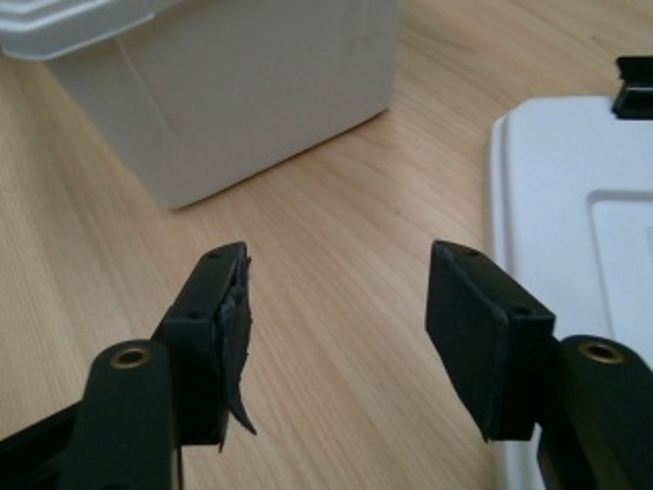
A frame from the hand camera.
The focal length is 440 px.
> Give the pixel coordinates of any bin.
x=209, y=92
> The lid @ x=607, y=215 — depth (inches)?
8.2
> Where along the depth axis is the spot at pixel x=127, y=162, counting from the camera (inches)?
8.3
> How far does the camera sit from the spot at pixel x=147, y=370 (inches)?
2.5
